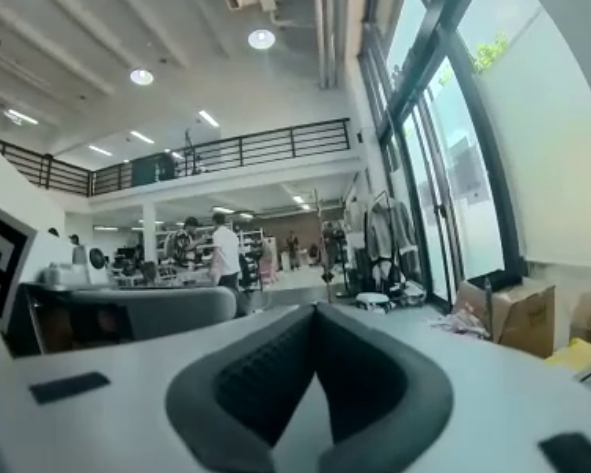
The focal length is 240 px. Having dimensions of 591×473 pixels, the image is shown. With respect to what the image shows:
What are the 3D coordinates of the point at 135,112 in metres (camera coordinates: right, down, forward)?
(-4.273, -3.040, 5.059)

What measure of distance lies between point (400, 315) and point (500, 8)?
288.0 cm

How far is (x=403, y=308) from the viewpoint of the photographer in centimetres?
268.2

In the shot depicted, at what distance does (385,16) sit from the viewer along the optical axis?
2202 mm

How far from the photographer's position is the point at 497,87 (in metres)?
0.959

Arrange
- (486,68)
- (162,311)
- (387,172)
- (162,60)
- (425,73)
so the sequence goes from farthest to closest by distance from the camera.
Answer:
1. (162,60)
2. (387,172)
3. (425,73)
4. (486,68)
5. (162,311)

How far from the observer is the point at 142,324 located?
11.7 centimetres

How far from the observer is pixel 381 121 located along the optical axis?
11.051 ft

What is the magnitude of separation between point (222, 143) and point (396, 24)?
4.411 m

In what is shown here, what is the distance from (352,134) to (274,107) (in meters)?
1.995

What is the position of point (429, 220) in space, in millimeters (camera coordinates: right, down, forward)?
(1516, -136, 2442)

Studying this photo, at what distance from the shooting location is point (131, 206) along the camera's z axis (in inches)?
208.44

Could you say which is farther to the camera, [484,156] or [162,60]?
[162,60]

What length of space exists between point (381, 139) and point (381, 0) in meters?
2.176

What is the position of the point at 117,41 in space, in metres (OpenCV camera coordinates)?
(-4.085, -3.994, 3.443)

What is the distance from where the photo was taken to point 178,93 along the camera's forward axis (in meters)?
4.991

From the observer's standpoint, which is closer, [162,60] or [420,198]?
[420,198]

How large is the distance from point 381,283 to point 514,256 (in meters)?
2.024

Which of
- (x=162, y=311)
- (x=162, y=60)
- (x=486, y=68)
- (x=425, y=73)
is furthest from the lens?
(x=162, y=60)

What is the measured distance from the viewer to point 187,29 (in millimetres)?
3614

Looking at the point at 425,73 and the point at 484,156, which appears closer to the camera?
the point at 484,156

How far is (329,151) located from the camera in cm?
478.0

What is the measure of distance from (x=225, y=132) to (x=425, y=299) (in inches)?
205.89
